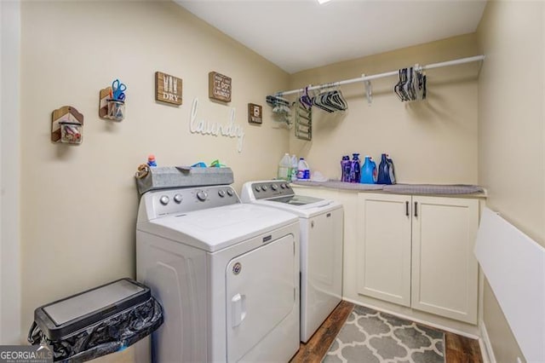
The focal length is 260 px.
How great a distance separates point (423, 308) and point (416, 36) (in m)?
2.35

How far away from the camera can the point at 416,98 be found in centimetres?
233

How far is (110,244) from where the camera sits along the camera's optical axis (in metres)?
1.52

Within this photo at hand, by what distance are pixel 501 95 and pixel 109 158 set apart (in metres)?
2.28

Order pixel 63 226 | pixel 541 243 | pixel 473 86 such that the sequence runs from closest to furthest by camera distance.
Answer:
1. pixel 541 243
2. pixel 63 226
3. pixel 473 86

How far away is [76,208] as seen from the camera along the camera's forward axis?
137 centimetres

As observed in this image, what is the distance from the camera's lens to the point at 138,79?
1.65m

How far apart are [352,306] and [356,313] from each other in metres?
0.11

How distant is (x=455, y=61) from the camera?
6.66 ft

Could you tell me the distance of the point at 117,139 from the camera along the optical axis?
5.08ft

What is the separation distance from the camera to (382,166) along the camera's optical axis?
8.30ft

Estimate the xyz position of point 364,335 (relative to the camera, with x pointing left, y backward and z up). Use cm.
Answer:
(-71, -198, -118)

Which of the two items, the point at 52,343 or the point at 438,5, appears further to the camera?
the point at 438,5

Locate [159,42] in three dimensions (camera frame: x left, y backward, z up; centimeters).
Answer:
(77, -176, 95)

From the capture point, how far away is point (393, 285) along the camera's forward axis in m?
2.23

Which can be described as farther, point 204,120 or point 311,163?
point 311,163

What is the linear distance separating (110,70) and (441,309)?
288 cm

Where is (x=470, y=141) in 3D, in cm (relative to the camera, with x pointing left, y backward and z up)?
(-173, -225, 35)

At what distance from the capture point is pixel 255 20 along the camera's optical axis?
2.08 m

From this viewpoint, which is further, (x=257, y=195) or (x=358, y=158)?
(x=358, y=158)

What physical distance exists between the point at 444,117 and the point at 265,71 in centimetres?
182

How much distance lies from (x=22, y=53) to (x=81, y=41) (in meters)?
0.28

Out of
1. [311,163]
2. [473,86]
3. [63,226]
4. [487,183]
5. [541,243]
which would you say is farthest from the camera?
[311,163]
